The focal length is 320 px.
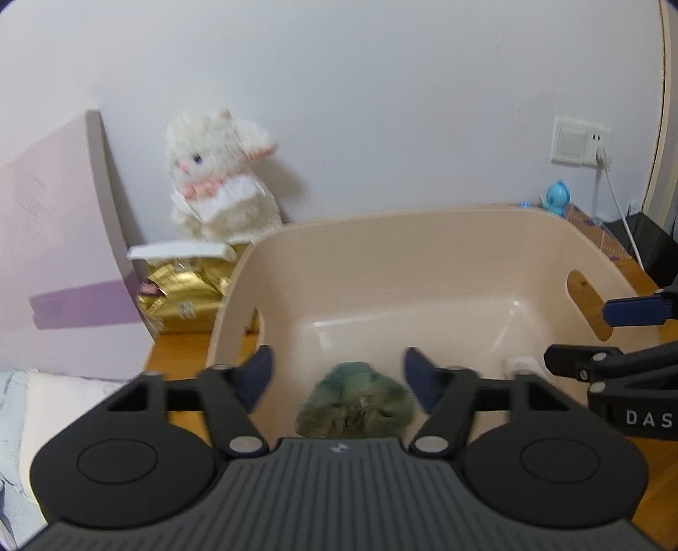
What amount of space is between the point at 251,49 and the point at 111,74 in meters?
0.244

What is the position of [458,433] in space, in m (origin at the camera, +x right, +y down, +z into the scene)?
(0.027, 0.037, 0.063)

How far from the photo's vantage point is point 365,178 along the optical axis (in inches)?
19.30

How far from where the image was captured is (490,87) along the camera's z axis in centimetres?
39.8

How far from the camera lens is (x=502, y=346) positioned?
0.937ft

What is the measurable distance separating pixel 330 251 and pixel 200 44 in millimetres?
372

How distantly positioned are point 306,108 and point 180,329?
0.349 metres

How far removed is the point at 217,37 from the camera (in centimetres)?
33.1

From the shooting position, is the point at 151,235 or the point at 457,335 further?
the point at 151,235

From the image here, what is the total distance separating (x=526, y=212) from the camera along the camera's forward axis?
26.7 cm

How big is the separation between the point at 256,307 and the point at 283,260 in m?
0.053

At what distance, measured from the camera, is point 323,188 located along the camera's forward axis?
0.498 meters

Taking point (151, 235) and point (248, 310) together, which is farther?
point (151, 235)

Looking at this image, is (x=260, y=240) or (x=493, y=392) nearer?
(x=493, y=392)

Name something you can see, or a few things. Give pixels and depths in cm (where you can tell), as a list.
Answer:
- pink board (50,255)
- crumpled green cloth (356,402)
- beige plastic basket (445,236): 28.5 cm
- white plush toy (220,177): 36.2 cm
- gold packet (183,292): 32.5 cm
- white box (518,365)

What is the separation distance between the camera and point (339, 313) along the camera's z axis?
33.0 cm

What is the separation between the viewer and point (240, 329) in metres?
0.214

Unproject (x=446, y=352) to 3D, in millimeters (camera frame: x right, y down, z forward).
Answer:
(104, 75, 290)
